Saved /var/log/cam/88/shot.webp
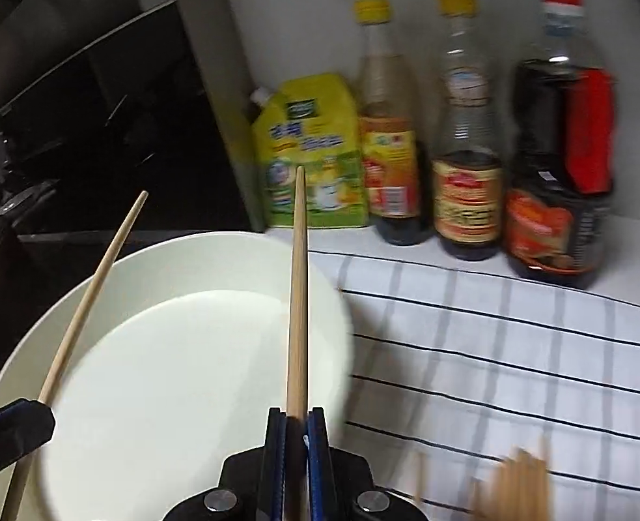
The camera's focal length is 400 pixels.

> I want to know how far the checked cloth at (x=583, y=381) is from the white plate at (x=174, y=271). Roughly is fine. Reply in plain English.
The segment joining the checked cloth at (x=583, y=381) and the white plate at (x=174, y=271) has a length of 36 centimetres.
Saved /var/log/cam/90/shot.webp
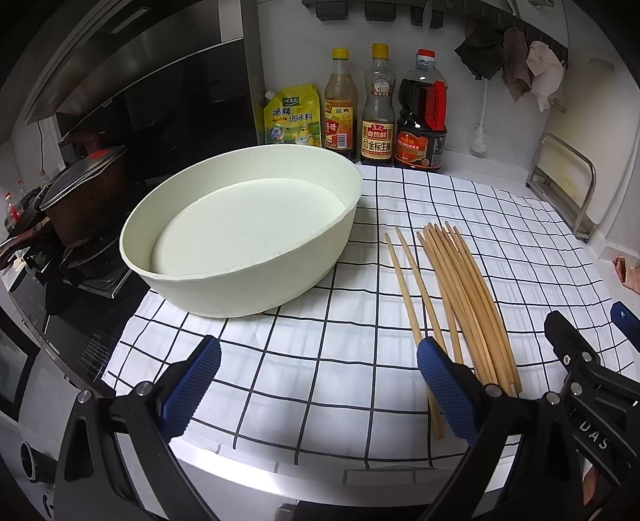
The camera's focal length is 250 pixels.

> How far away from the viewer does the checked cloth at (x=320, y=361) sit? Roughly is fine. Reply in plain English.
The checked cloth at (x=320, y=361) lies at roughly 19 centimetres from the camera.
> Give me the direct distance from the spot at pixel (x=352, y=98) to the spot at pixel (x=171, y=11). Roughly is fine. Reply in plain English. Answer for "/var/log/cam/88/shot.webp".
The actual distance between the spot at pixel (x=352, y=98) and the spot at pixel (x=171, y=11) is close to 21 centimetres.
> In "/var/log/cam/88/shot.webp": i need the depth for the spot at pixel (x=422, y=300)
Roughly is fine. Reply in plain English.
The range from the camera to the spot at pixel (x=422, y=300) is 33 centimetres.
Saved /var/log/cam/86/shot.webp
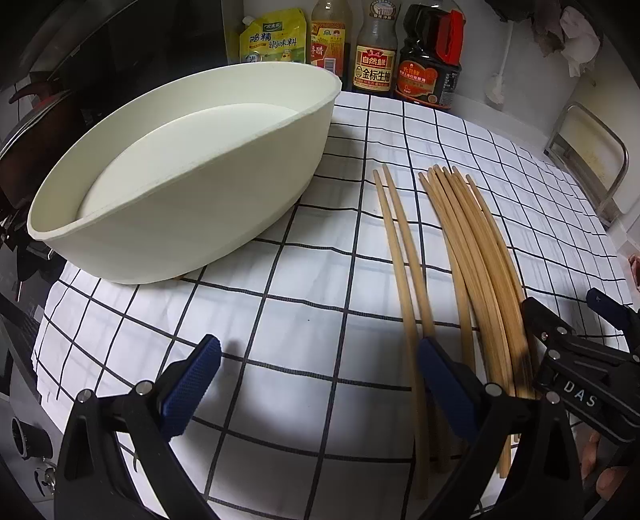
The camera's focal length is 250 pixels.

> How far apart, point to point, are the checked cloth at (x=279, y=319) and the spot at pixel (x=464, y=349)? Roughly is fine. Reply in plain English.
distance from the checked cloth at (x=279, y=319) to the spot at pixel (x=464, y=349) is roughly 11 centimetres
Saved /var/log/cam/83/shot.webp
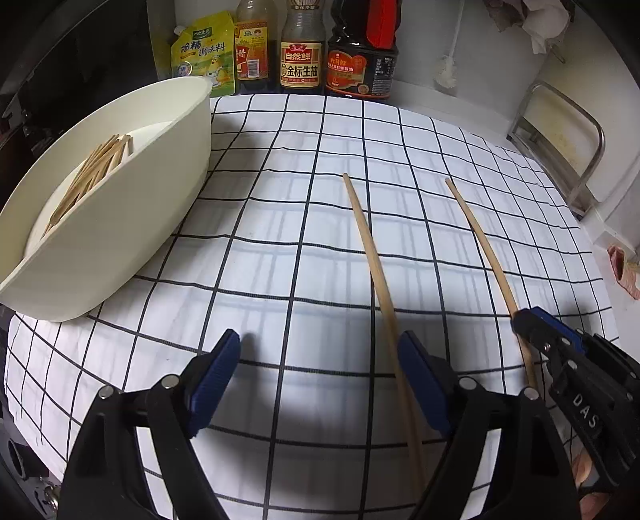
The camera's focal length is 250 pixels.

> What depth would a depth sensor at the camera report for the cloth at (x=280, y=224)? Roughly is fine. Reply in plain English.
From the viewpoint of this photo, the cloth at (x=280, y=224) is 17 centimetres away.
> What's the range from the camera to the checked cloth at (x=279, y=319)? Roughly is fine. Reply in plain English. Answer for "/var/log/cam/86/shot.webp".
From where the picture was taken, the checked cloth at (x=279, y=319) is about 13 centimetres away.
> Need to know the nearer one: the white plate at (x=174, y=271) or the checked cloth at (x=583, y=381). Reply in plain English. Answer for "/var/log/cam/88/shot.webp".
Depth-wise, of the white plate at (x=174, y=271) and the checked cloth at (x=583, y=381), the nearer is the checked cloth.
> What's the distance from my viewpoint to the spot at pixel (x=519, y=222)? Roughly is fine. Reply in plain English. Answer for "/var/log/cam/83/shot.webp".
From the lens, the spot at pixel (x=519, y=222) is about 20 centimetres away.
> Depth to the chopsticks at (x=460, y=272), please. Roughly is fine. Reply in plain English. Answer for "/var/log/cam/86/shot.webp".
The chopsticks at (x=460, y=272) appears at a camera distance of 15 centimetres.
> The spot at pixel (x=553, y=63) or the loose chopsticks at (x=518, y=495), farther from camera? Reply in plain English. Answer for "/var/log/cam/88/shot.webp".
Of the spot at pixel (x=553, y=63) and the loose chopsticks at (x=518, y=495), the one sitting further away is the spot at pixel (x=553, y=63).
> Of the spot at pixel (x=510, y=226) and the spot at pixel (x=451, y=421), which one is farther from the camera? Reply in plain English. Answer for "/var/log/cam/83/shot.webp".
Checking the spot at pixel (x=451, y=421) against the spot at pixel (x=510, y=226), the farther from the camera turns out to be the spot at pixel (x=510, y=226).
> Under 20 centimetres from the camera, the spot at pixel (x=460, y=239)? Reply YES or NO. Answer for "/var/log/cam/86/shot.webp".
YES
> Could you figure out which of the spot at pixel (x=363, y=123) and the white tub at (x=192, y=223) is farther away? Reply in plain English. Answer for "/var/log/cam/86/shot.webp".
Between the spot at pixel (x=363, y=123) and the white tub at (x=192, y=223), the greater distance from the camera belongs to the spot at pixel (x=363, y=123).
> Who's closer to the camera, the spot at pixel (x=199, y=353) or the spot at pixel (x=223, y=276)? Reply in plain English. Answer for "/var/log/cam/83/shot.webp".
Looking at the spot at pixel (x=199, y=353) and the spot at pixel (x=223, y=276), what sits nearer the lens is the spot at pixel (x=199, y=353).
